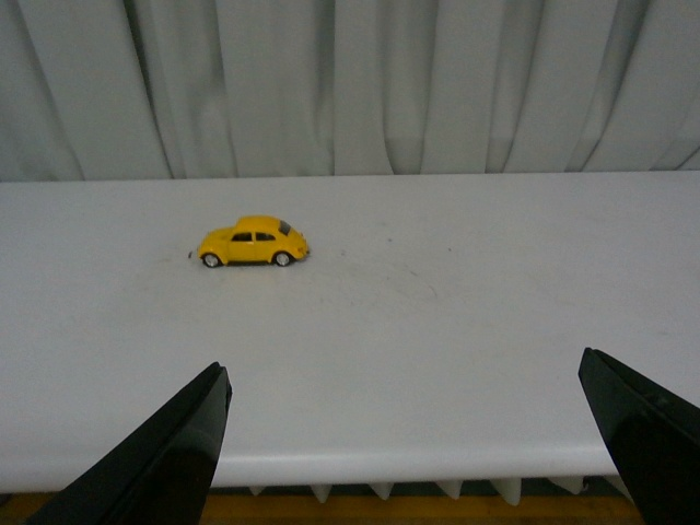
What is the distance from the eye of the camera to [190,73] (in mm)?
579

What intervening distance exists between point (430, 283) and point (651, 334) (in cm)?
21.3

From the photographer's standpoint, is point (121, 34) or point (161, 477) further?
point (121, 34)

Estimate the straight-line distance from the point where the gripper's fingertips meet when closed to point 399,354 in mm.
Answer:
293

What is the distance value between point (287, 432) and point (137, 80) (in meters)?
0.52

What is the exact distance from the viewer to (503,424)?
31.8 cm

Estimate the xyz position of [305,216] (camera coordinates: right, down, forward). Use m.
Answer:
(-0.060, -0.069, 0.584)

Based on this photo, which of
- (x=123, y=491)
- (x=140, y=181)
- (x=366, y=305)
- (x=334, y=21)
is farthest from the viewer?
(x=140, y=181)

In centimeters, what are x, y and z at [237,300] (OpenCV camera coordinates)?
(-11.6, 3.4, 45.1)

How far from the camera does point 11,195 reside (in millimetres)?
665

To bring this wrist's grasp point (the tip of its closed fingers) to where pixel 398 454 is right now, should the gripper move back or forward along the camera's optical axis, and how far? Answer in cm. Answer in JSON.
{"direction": "forward", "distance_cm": 21.1}

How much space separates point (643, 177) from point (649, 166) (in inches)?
0.71

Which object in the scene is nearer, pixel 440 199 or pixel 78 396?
pixel 78 396

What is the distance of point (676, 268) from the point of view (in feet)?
1.62

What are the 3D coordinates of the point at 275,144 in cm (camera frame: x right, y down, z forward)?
(-11.0, -18.0, 63.6)

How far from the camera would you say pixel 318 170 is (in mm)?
674

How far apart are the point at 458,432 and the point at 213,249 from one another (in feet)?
0.99

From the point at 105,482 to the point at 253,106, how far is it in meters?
0.60

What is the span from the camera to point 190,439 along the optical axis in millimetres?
80

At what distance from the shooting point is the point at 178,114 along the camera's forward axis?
605mm

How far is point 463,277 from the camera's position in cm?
48.2

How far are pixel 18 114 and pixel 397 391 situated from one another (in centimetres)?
64.7

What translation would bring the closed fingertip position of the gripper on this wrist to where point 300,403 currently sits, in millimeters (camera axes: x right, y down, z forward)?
(-47, 83, 238)

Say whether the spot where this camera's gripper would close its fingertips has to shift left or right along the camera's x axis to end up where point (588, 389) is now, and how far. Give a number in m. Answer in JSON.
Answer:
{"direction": "right", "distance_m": 0.045}

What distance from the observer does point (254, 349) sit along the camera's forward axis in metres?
0.39

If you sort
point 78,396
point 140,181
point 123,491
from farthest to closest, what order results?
point 140,181 > point 78,396 > point 123,491

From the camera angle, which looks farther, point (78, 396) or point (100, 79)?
point (100, 79)
